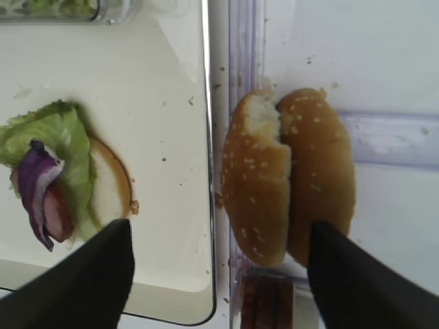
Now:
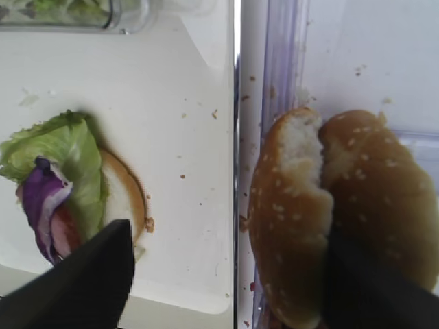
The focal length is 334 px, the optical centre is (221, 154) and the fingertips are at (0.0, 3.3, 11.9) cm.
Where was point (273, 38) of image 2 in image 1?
[237, 33]
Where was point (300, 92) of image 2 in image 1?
[263, 80]
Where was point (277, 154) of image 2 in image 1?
[244, 122]
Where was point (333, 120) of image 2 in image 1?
[286, 95]
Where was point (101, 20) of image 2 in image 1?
[89, 14]
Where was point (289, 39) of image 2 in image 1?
[251, 34]
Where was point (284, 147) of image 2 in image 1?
[249, 116]
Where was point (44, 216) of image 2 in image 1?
[37, 194]
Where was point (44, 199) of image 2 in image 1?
[38, 177]
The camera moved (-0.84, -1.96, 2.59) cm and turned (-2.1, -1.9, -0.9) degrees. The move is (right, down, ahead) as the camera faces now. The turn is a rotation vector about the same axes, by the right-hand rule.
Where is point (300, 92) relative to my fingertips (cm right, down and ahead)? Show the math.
In image 1: (263, 80)
Lens distortion: small
Without the rotation = (263, 80) rotated by (2.1, 1.9, 0.9) degrees = (276, 67)
Parallax in y = 67 - 92 = -25 px
Pixels from centre = 67 - 154 = -87 px
Depth = (focal length * move down - pixels from centre * move ahead) / parallax = (334 * (-1.96) - (-87) * 2.59) / (-25) = (-654.64 - (-225.33)) / (-25) = -429.31 / (-25) = 17.2 cm
Right of the camera = (x - centre x) * depth / focal length = (300 - 221) * 17.2 / 334 = 4.1 cm
Down from the camera = (y - centre y) * depth / focal length = (92 - 154) * 17.2 / 334 = -3.2 cm
Offset = (right, down, depth) - fingertips = (4.1, -3.2, 17.2) - (0.0, 3.3, 11.9) = (4.1, -6.5, 5.3) cm
Between the fingers? no
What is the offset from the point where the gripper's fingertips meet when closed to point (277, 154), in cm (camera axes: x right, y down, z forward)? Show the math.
In image 1: (244, 122)
Lens distortion: small
Without the rotation = (244, 122) rotated by (2.1, 1.9, 0.9) degrees = (256, 110)
Parallax in y = 110 - 154 = -44 px
Pixels from centre = 110 - 154 = -44 px
Depth = (focal length * move down - pixels from centre * move ahead) / parallax = (334 * (-1.96) - (-44) * 2.59) / (-44) = (-654.64 - (-113.96)) / (-44) = -540.68 / (-44) = 12.3 cm
Right of the camera = (x - centre x) * depth / focal length = (277 - 221) * 12.3 / 334 = 2.1 cm
Down from the camera = (y - centre y) * depth / focal length = (154 - 154) * 12.3 / 334 = 0.0 cm
Offset = (right, down, depth) - fingertips = (2.1, 0.0, 12.3) - (0.0, 3.3, 11.9) = (2.1, -3.3, 0.4) cm
Between the fingers? no
